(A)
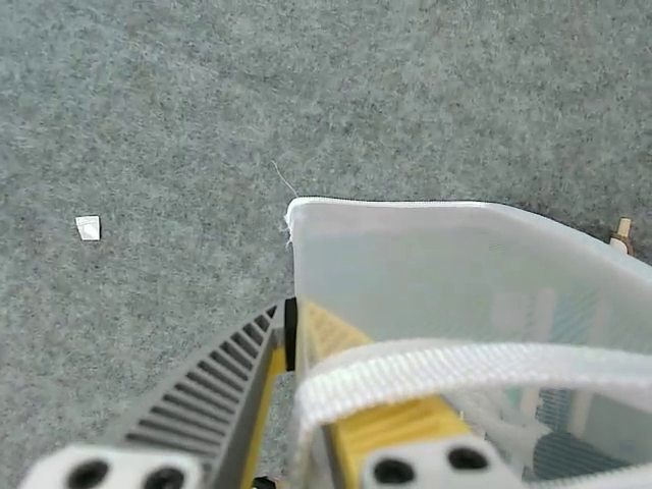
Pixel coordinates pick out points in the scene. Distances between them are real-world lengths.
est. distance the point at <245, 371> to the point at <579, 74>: 0.273 metres
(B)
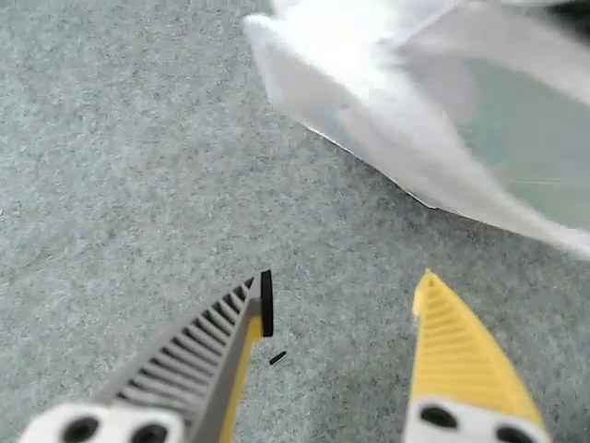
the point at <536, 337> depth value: 0.280 metres
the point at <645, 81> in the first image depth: 0.275 metres
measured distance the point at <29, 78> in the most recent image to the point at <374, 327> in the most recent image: 0.342 metres
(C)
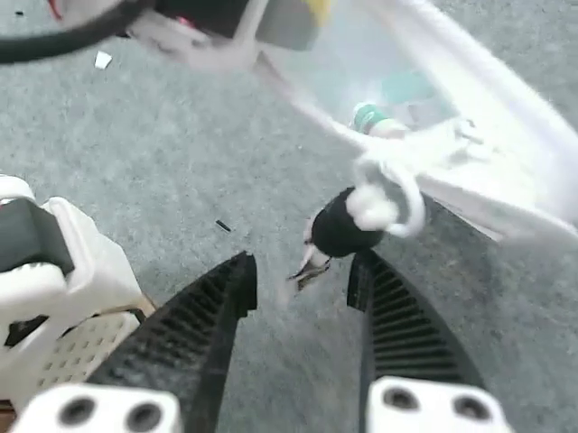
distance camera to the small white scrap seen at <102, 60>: 0.369 metres
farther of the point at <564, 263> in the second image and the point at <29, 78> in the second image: the point at <29, 78> in the second image
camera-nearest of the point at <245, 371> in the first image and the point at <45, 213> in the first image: the point at <245, 371> in the first image
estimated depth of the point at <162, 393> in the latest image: 0.080 metres
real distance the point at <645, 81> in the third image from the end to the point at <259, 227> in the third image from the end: 0.245 metres
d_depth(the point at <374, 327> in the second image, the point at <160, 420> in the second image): 0.218 metres
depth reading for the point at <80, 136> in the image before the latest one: 0.337 metres
